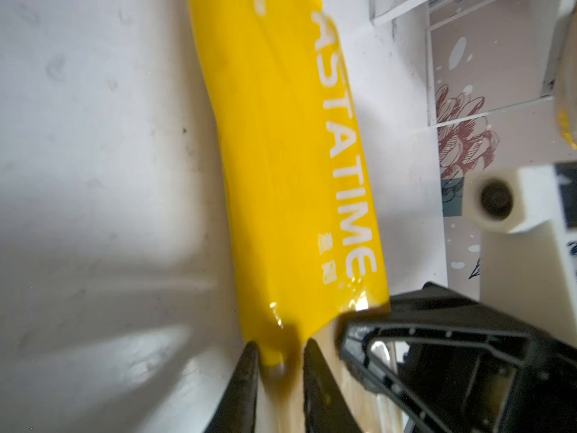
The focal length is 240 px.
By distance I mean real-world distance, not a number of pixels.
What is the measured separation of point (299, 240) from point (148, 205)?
0.193ft

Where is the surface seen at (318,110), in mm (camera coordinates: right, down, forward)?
(13, -44, 108)

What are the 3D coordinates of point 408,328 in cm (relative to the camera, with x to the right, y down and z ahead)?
(5.6, 4.9, 11.7)

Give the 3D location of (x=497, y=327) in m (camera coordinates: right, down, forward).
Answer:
(0.091, 0.045, 0.110)

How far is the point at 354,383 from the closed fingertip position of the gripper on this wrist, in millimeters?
52

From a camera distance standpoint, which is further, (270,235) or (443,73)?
(443,73)

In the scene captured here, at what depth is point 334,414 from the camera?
0.062 meters

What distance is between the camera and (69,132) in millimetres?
69

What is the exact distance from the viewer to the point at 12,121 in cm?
6.0

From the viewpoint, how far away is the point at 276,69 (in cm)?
9.5

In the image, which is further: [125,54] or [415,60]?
[415,60]

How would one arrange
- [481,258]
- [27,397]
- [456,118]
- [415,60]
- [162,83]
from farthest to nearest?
[456,118]
[415,60]
[481,258]
[162,83]
[27,397]

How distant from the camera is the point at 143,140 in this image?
0.084 meters

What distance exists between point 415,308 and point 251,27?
0.147 meters

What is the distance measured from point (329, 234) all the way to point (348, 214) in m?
0.014

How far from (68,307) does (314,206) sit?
3.52 inches

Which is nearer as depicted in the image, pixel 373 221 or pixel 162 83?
pixel 162 83

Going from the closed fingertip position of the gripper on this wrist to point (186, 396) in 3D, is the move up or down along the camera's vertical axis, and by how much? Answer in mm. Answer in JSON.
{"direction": "down", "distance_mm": 18}

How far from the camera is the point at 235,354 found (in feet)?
0.378

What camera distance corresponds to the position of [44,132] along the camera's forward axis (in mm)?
65

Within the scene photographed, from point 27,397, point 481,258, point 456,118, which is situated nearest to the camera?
point 27,397

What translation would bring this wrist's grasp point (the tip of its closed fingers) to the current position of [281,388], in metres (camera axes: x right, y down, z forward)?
(0.001, 0.011, -0.003)

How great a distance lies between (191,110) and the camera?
0.100m

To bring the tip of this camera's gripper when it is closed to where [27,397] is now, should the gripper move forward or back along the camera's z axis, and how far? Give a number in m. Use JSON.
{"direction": "back", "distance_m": 0.032}

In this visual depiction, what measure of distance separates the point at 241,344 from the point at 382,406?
79mm

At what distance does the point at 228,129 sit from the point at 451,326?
4.86 inches

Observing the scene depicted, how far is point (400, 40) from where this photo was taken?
36.3 cm
